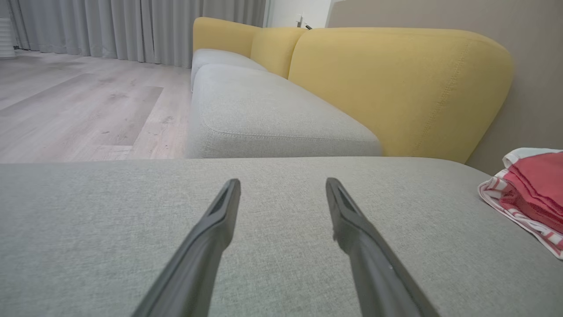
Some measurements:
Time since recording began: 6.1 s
Input: What's the camera depth reading for the wooden floor at <66, 110>?
Output: 45.9 inches
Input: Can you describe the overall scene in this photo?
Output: The view looks along a grey-seated sofa with yellow backrests, with two dark gripper fingers pointing forward in the foreground. A folded red and white cloth lies on the right. Behind the sofa are a pale wood-look floor and grey curtains.
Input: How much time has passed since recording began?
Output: 6.1 seconds have passed since recording began.
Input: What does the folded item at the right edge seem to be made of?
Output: Woven fabric
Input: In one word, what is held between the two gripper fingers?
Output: Nothing
